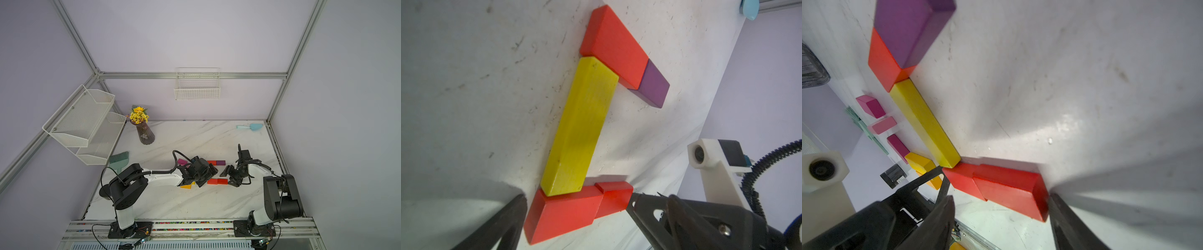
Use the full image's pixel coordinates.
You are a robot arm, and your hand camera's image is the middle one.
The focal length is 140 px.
Input: Sideways adjustment for the yellow block at (579, 127)?
Output: 1.3cm left
Input: Along the gripper's pointing direction, how far is the fingertip plane from the yellow block at (579, 127)?
Output: 2.0cm
